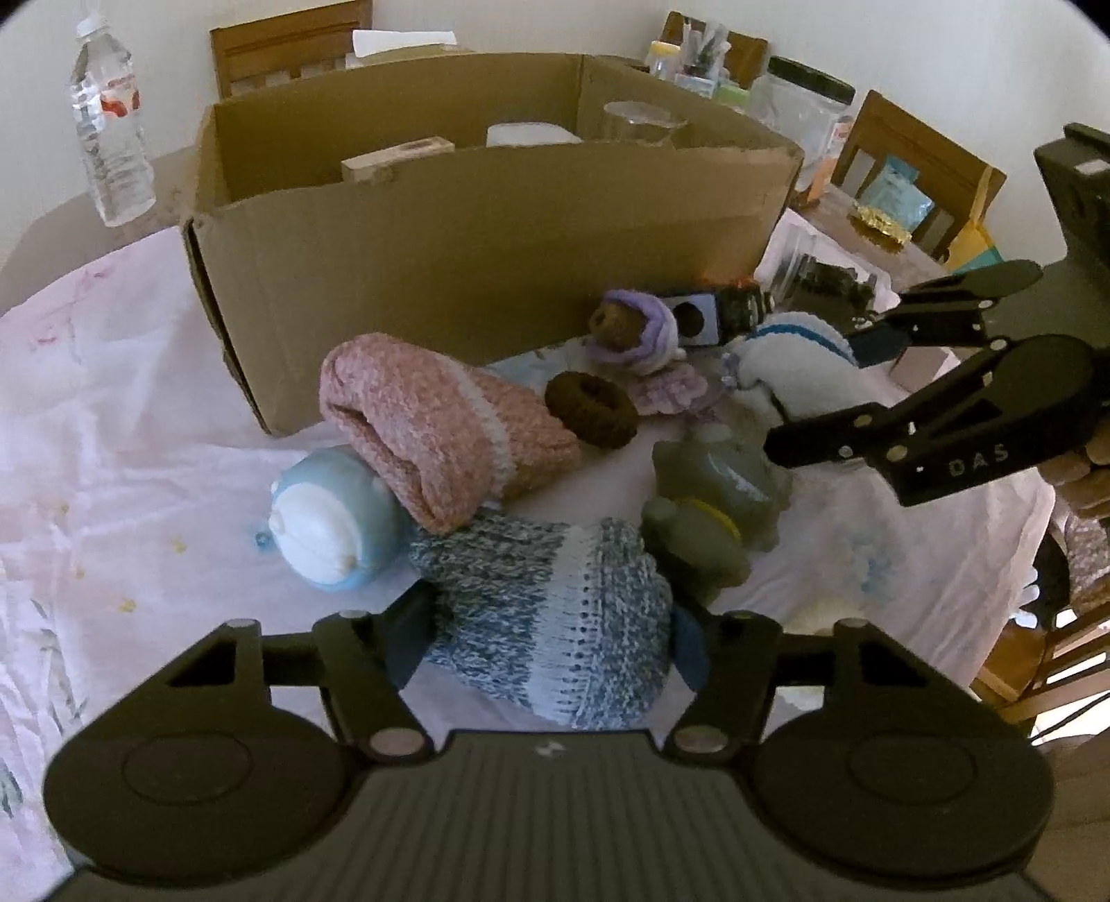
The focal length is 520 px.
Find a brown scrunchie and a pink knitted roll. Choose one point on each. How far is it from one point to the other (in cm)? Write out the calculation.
Brown scrunchie: at (595, 409), depth ~ 19.8 cm
Pink knitted roll: at (452, 436), depth ~ 14.1 cm
Gap in the image plane ~ 4.7 cm
Depth gap = 19.8 - 14.1 = 5.7 cm
Total distance = sqrt(gap in the image plane**2 + depth gap**2) = sqrt(4.7**2 + 5.7**2) = 7.4 cm
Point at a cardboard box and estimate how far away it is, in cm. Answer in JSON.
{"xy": [479, 254], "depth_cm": 18.0}
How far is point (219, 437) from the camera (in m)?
0.19
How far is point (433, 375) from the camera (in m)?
0.15
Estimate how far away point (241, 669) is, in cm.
6.9
